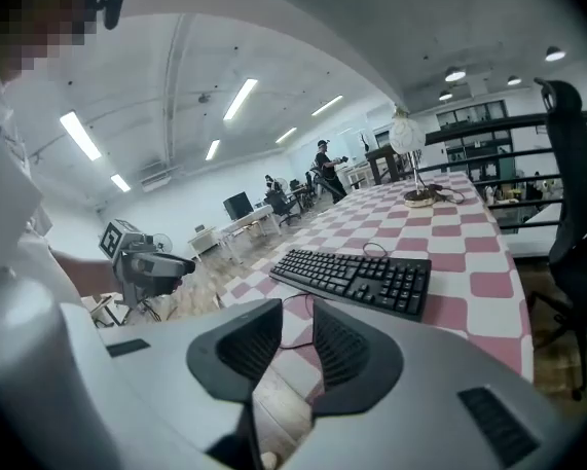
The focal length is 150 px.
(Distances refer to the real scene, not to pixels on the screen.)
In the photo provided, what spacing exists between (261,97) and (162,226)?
521.3 centimetres

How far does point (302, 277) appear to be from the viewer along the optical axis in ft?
1.376

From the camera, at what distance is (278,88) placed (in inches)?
130.61

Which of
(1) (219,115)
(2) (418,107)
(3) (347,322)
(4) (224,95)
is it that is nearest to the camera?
(3) (347,322)

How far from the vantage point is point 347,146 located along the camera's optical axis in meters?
4.967

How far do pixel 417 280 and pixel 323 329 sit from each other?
257 millimetres

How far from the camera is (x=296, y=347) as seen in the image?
0.271m

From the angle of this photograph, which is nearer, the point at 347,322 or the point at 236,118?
the point at 347,322

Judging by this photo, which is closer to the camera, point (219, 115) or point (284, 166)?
point (219, 115)

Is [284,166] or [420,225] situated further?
[284,166]

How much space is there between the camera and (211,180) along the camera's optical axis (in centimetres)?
536.6

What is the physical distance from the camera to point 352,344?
70 mm

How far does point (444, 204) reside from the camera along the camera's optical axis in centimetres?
42.5

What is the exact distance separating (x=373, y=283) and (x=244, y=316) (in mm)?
289

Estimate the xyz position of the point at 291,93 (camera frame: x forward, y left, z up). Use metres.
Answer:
(3.727, 0.111, 4.351)

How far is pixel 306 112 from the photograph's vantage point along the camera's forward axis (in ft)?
16.805

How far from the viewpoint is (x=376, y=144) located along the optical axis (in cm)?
439.5

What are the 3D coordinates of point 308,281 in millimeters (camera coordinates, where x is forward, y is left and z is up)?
(391, -39, -118)

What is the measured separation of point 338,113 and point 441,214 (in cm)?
624.1

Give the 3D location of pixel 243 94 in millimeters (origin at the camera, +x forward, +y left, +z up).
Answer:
(2099, 934, 2480)

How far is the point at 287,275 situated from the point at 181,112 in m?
4.519

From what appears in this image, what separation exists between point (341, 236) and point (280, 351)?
17.10 inches

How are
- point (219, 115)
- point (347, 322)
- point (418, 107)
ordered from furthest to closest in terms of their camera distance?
point (418, 107)
point (219, 115)
point (347, 322)
